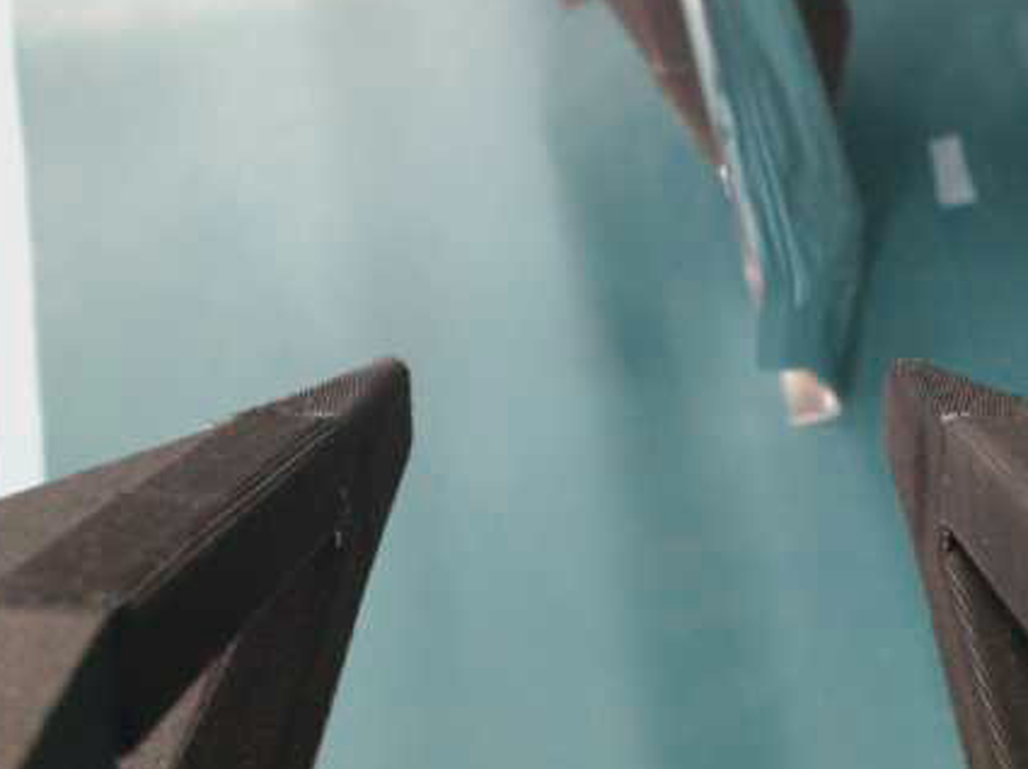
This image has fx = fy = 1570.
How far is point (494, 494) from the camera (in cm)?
39.5
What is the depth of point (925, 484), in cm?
13.5
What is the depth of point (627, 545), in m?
0.389
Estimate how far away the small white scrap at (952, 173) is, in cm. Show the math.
Real span ≈ 1.9 cm
Edges: (946, 137), (958, 206)
Span in pixels = √((958 − 946)² + (206 − 137)²) = 70 px
Distance = focal length × real span / span in pixels = 1570 × 1.9 / 70 = 42.6 cm
